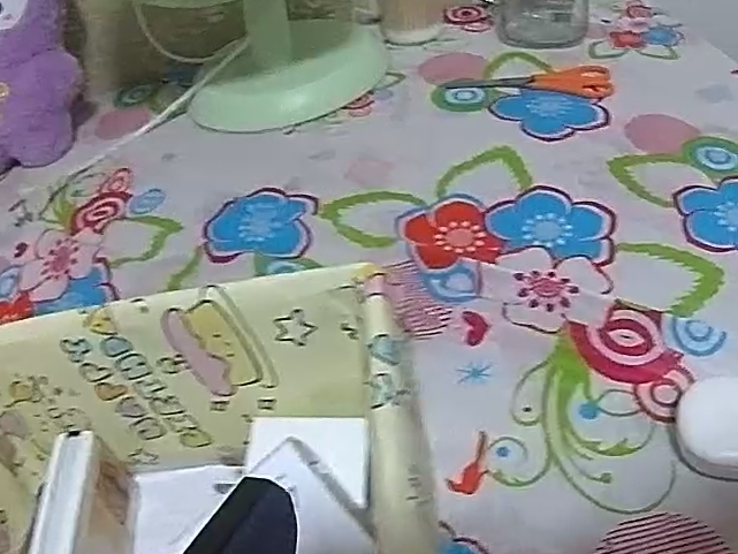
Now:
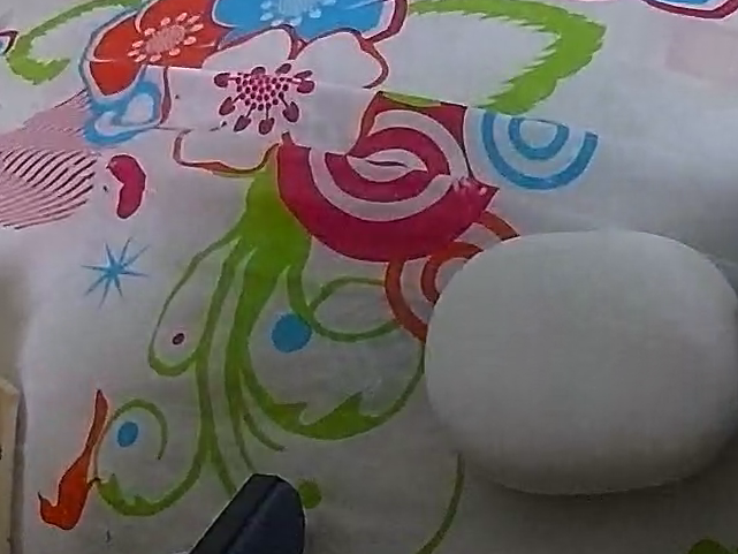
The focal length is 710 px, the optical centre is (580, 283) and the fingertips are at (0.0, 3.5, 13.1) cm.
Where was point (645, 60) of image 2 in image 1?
out of view
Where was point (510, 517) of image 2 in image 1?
[698, 487]
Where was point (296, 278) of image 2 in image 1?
[587, 387]
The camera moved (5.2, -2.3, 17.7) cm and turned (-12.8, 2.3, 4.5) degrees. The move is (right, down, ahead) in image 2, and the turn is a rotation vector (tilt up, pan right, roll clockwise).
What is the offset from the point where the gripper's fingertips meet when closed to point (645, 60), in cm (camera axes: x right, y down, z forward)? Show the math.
Same point in image 1: out of view, so can't triangulate
Depth by eye ≈ 18.3 cm
Right of the camera ≈ 1.7 cm
Down from the camera ≈ -6.0 cm
From the fingertips = (right, down, depth) - fingertips = (1.7, -6.0, 18.3) - (0.0, 3.5, 13.1) = (1.7, -9.5, 5.2) cm
Between the fingers? no
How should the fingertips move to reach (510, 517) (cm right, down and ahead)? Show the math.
Same point in image 1: (698, 487)
Lens distortion: small
Corrected for the turn = (698, 487) rotated by (12.8, -2.3, -4.5) degrees = (674, 314)
Shift in y = 314 - 517 = -203 px
Pixels from centre = 314 - 283 = 31 px
Depth = (focal length · move down - pixels from centre · move ahead) / shift = (710 · (-2.3) - 31 · 17.7) / (-203) = (-1633 - 548.7) / (-203) = -2181.7 / (-203) = 10.7 cm
Right of the camera ≈ -1.1 cm
Down from the camera ≈ 3.7 cm
From the fingertips = (right, down, depth) - fingertips = (-1.1, 3.7, 10.7) - (0.0, 3.5, 13.1) = (-1.1, 0.2, -2.4) cm
Between the fingers? yes
